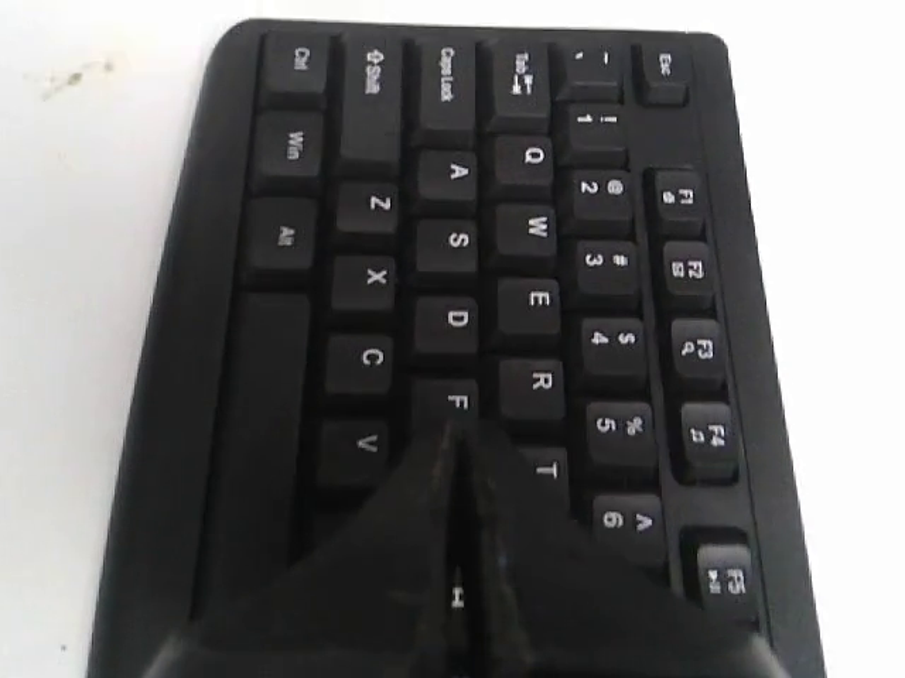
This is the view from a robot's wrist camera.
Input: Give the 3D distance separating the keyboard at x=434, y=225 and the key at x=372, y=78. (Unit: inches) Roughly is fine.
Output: 2
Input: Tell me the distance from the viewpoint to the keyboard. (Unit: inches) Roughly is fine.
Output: 7
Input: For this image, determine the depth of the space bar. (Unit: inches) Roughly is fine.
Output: 6
